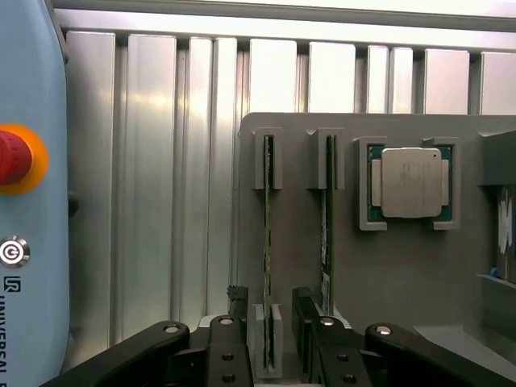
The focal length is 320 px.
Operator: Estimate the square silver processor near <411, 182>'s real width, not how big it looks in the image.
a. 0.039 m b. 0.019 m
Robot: a.
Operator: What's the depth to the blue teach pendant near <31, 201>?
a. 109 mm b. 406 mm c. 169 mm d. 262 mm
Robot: c.
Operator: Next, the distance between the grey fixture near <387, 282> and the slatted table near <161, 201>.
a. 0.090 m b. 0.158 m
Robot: b.
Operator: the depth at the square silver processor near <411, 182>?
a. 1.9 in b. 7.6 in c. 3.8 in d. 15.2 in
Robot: b.
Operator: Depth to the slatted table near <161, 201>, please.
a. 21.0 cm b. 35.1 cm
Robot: a.
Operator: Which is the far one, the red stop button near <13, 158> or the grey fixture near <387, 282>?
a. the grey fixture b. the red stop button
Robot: a.
